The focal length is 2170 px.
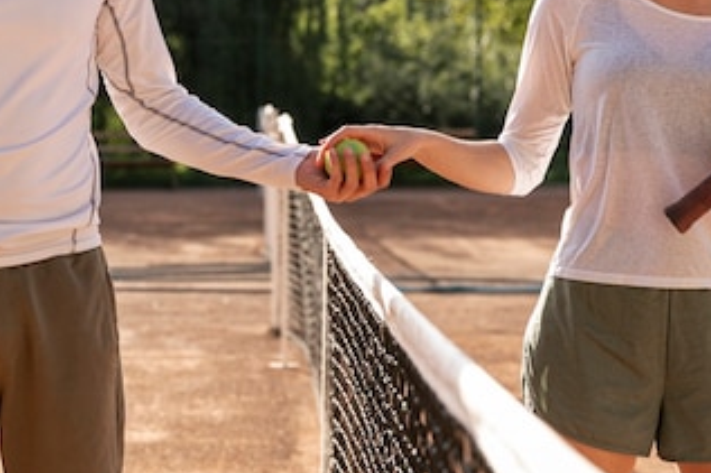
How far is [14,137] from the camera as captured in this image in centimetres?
309

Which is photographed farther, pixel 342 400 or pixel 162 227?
pixel 162 227

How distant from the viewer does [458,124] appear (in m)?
23.1

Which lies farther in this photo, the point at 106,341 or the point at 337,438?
the point at 337,438

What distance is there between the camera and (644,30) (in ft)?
11.1

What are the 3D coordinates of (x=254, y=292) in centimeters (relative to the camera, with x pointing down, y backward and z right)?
(31, -1195, -55)

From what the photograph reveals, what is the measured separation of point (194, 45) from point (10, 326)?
2025cm

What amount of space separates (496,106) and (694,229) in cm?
1997

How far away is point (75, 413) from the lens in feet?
10.4

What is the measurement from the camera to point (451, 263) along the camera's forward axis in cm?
1390

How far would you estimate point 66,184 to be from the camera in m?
3.15

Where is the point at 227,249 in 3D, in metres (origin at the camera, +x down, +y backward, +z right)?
(0.09, -14.90, -0.88)

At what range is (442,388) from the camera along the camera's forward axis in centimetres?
268

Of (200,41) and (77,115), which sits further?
(200,41)

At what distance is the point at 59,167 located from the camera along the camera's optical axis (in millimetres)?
3136

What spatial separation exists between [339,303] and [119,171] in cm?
1757

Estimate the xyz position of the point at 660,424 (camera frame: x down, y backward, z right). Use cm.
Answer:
(29, -338, 47)

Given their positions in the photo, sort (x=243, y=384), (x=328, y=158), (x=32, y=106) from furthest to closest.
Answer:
1. (x=243, y=384)
2. (x=328, y=158)
3. (x=32, y=106)

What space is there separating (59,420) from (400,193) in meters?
18.0

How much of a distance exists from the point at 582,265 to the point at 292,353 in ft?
20.1

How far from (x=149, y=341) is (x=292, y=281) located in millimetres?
711

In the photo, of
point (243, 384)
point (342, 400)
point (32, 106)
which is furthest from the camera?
point (243, 384)

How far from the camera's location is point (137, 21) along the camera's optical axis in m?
3.27
